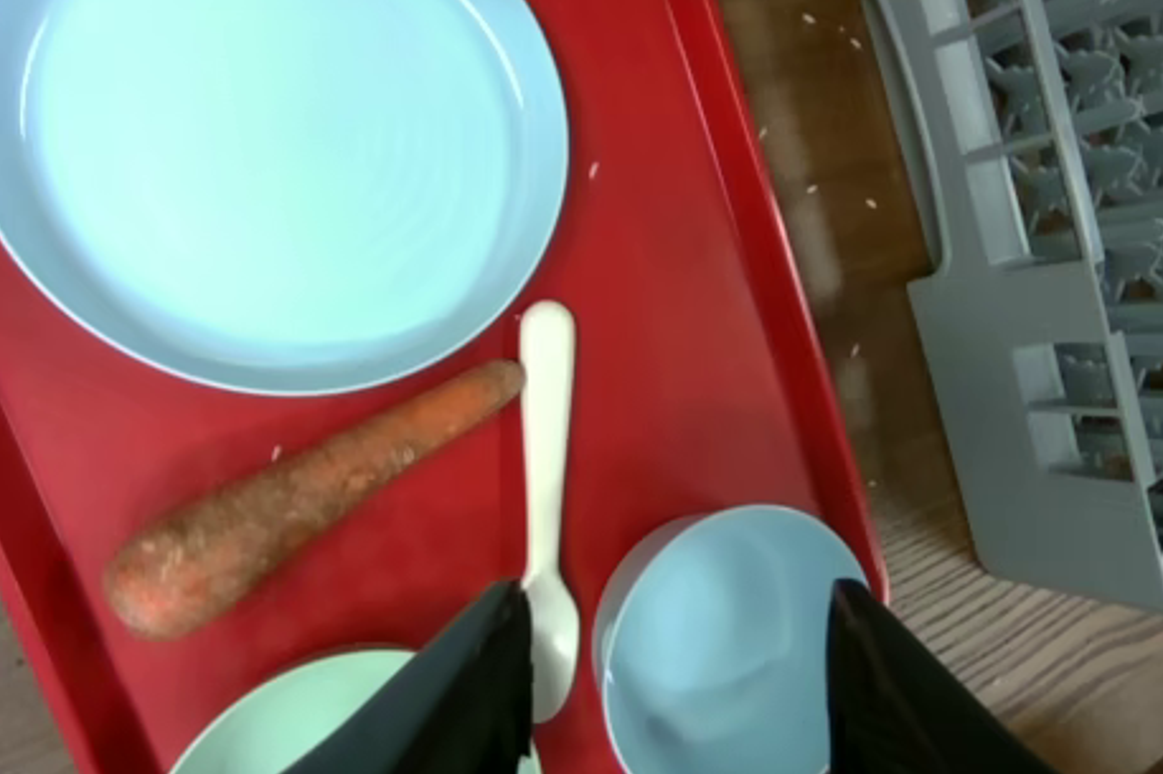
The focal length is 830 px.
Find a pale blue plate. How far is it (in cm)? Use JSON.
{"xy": [262, 133], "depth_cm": 28.5}
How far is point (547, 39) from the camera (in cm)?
33.2
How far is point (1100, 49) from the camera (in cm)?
45.3
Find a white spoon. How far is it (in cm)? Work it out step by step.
Location: (549, 326)
Edges: (548, 303), (551, 716)
Size in pixels = sqrt((551 - 548)^2 + (716 - 303)^2) = 413 px
True size ≈ 16.2 cm
Distance = focal length * true size / size in pixels = 830 * 16.2 / 413 = 32.6 cm
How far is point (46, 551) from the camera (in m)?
0.256
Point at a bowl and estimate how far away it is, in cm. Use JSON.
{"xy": [714, 605], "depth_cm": 34.4}
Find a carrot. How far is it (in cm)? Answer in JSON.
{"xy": [217, 544], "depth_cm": 25.0}
